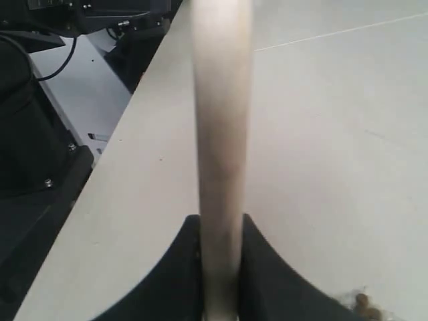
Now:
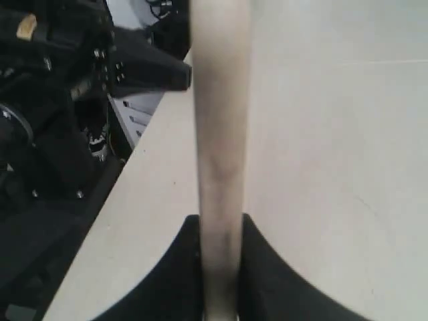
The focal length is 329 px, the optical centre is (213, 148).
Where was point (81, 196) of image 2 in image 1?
[50, 185]
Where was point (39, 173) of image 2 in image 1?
out of view
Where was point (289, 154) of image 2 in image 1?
[281, 112]
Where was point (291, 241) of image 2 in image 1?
[309, 184]
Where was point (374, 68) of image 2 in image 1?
[344, 35]
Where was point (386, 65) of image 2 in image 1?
[354, 30]
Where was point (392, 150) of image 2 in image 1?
[387, 89]
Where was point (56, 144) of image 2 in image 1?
[12, 119]
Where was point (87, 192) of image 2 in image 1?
[58, 181]
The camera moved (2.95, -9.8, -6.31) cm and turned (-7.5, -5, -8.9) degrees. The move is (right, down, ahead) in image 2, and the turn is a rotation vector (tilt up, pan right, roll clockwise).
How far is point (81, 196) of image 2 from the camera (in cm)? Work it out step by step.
Match in image 1: (50, 185)
Lens distortion: small
Without the rotation = (50, 185) rotated by (7.5, 5, 8.9) degrees = (84, 119)
Shift in y = 119 - 196 = -77 px
Pixels from centre = 119 - 148 = -29 px
Depth = (focal length · move down - pixels from centre · move ahead) / shift = (329 · (-9.8) - (-29) · (-6.31)) / (-77) = (-3224.2 - 182.99) / (-77) = -3407.19 / (-77) = 44.2 cm
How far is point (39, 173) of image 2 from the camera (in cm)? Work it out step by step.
Match in image 1: out of view, so can't triangulate
Estimated depth ≈ 43.0 cm
